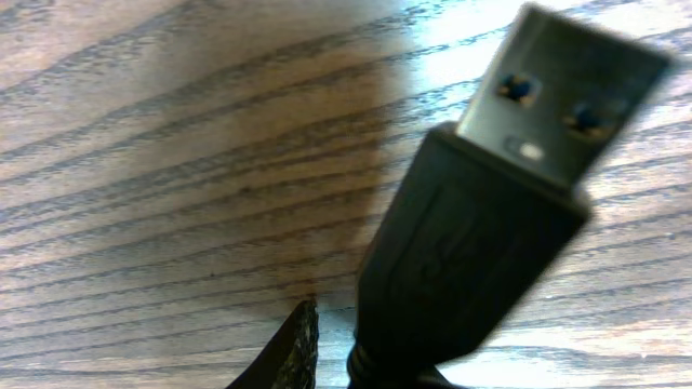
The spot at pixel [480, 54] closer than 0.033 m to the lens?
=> No
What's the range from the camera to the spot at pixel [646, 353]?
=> 0.101 m
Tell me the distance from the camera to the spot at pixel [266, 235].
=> 0.089 m
